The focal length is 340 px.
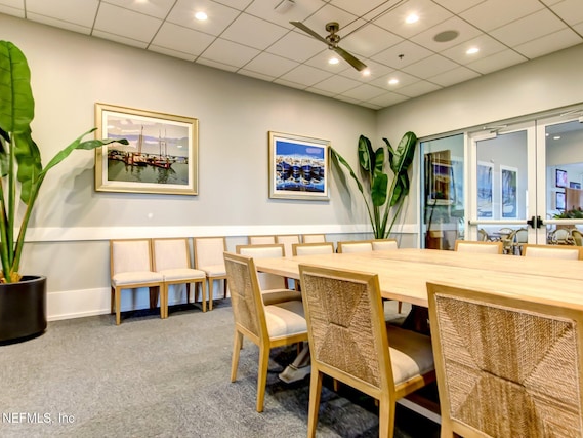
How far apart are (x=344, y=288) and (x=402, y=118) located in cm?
529

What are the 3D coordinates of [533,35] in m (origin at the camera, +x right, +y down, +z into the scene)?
(2.64, -2.01, 3.75)

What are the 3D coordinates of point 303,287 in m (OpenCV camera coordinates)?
(0.06, 0.33, 1.64)

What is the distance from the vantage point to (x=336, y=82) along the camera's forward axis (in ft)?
16.7

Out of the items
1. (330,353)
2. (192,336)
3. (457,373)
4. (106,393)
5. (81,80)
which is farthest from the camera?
(81,80)

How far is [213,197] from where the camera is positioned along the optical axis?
4.59 meters

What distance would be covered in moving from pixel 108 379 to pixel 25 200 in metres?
2.07

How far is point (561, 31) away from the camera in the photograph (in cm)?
367

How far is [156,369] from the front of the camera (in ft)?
8.02

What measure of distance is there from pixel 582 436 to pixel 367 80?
4.87m

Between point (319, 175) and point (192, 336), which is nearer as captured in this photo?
point (192, 336)

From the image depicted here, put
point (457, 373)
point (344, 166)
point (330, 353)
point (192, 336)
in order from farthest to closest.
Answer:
point (344, 166) → point (192, 336) → point (330, 353) → point (457, 373)

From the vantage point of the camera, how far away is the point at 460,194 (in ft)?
17.5

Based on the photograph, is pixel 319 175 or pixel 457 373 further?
pixel 319 175

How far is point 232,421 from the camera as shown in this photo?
71.2 inches

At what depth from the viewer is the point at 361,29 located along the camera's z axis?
12.0 feet

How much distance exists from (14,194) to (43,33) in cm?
178

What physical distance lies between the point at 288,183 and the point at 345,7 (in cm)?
256

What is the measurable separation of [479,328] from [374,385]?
55 centimetres

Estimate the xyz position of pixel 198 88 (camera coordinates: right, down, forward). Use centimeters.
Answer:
(-123, -172, 450)

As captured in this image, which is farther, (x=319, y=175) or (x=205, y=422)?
(x=319, y=175)

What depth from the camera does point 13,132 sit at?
3.00 metres

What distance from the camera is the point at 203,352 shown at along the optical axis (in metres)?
2.78
